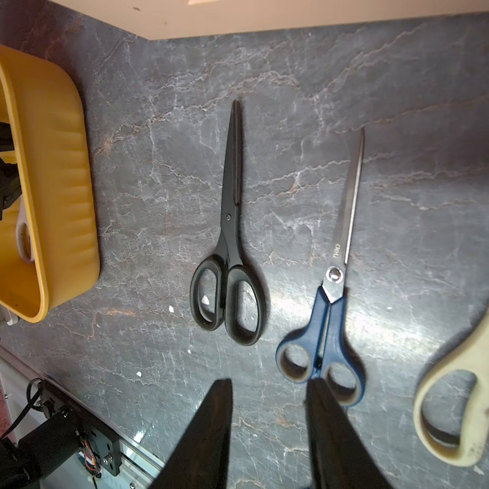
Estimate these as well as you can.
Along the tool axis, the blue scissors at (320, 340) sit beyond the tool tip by 84 millimetres.
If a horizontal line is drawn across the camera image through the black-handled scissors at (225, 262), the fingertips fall below it.
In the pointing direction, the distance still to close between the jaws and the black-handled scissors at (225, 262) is 129 millimetres.
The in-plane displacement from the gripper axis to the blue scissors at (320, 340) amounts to 38 millimetres to the right and 60 millimetres down.
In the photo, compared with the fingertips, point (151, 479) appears lower.
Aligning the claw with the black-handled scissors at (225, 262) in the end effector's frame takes 34 millimetres to the left and 26 millimetres down.
